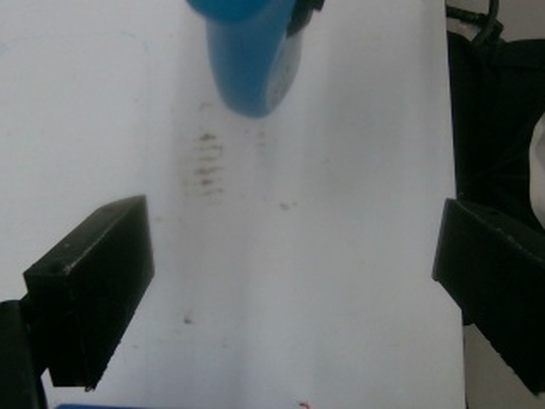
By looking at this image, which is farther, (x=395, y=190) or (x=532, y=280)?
(x=395, y=190)

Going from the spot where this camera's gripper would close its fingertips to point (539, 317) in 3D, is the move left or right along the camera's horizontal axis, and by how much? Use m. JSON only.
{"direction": "right", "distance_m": 0.045}

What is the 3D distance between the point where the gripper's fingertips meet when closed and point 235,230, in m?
0.251

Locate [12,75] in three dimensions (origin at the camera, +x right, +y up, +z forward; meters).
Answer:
(-0.278, 0.138, 0.381)

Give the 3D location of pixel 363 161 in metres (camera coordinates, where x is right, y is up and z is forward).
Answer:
(0.088, 0.042, 0.363)

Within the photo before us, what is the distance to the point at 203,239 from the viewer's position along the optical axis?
36.1cm

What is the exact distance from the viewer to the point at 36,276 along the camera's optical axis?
65mm

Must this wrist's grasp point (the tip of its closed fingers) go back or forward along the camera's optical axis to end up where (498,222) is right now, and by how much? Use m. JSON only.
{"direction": "back", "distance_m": 0.030}

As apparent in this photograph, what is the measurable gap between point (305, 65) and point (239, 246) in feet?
0.630

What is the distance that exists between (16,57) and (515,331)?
482mm

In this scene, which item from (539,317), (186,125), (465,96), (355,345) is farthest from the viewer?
(465,96)

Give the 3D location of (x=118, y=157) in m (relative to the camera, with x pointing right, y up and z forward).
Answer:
(-0.158, 0.048, 0.371)

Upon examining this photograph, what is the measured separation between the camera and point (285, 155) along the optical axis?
1.198 ft

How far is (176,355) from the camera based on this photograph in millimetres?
351

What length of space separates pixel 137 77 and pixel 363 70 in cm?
23.1

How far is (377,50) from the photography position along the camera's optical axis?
0.372 metres

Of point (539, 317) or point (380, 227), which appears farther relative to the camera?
point (380, 227)

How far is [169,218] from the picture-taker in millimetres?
364

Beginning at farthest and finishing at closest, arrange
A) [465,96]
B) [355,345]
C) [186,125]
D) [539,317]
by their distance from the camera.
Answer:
1. [465,96]
2. [186,125]
3. [355,345]
4. [539,317]

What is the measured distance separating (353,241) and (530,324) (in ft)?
0.934

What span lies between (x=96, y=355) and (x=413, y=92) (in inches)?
14.48

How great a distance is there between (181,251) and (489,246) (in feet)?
1.023

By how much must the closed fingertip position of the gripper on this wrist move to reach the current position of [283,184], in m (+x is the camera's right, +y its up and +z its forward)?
(0.005, 0.027, 0.249)

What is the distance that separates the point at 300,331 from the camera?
1.149 ft

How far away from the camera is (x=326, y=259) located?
35.6 centimetres

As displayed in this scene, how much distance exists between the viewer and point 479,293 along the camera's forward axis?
0.087m

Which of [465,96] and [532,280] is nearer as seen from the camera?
[532,280]
